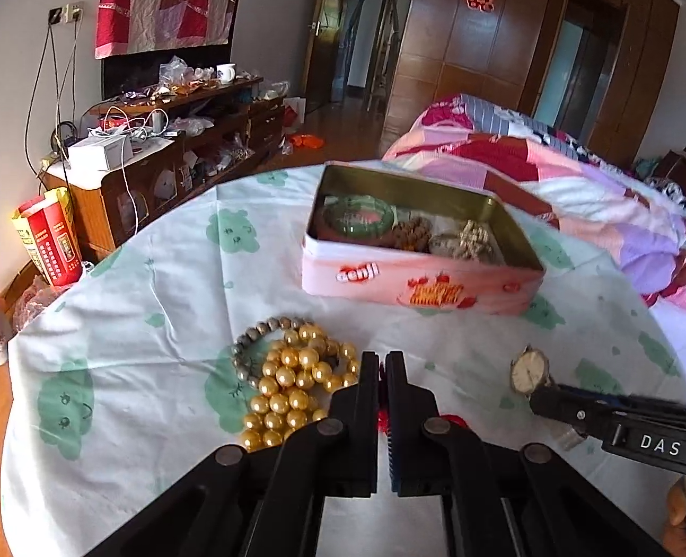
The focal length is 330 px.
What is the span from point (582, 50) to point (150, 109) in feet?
12.91

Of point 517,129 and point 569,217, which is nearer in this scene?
point 569,217

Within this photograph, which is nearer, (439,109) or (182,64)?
(182,64)

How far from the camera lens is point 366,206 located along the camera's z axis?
30.9 centimetres

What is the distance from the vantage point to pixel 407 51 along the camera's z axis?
243.7 centimetres

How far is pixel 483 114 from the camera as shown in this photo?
45.81 inches

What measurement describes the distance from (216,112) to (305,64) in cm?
171.7

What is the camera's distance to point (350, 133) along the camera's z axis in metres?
2.71

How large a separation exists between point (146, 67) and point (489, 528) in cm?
165.3

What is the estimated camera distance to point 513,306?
0.25 meters

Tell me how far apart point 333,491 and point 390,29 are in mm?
4310

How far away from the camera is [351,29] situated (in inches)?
122.67

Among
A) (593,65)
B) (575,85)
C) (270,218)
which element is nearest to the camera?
(270,218)

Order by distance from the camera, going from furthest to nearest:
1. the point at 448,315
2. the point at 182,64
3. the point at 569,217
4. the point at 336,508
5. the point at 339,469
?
1. the point at 182,64
2. the point at 569,217
3. the point at 448,315
4. the point at 336,508
5. the point at 339,469

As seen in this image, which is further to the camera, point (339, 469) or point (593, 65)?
point (593, 65)

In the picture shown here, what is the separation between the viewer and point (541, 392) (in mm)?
162

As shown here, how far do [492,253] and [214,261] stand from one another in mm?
269

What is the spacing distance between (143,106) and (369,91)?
132.12 inches

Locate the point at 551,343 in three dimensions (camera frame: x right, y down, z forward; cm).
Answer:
(17.3, 5.5, 23.0)

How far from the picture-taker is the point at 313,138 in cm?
226.4

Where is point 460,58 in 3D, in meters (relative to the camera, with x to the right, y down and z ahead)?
(1.003, -1.999, 2.313)

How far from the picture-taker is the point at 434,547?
0.11m

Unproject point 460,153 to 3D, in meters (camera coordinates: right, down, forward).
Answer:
(0.317, -0.347, 0.810)
